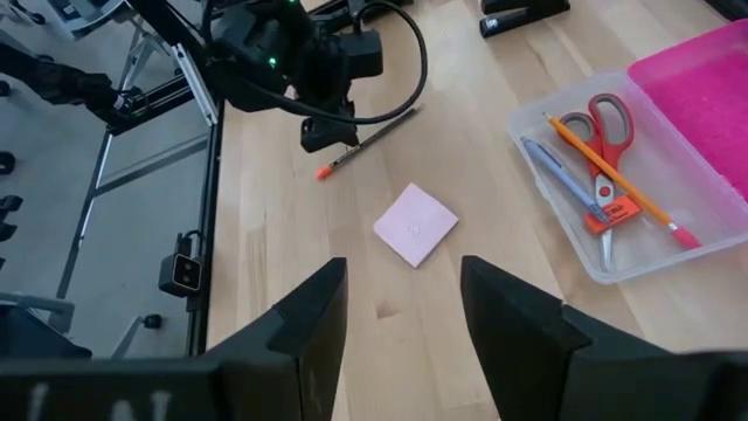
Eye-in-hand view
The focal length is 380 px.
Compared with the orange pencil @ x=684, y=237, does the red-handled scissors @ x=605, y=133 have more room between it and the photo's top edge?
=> no
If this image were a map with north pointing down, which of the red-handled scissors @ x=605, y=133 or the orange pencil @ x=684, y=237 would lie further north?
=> the orange pencil
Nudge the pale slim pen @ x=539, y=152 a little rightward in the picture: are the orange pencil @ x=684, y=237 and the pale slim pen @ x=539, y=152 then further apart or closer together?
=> closer together
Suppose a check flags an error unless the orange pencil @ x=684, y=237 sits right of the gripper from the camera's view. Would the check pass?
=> yes
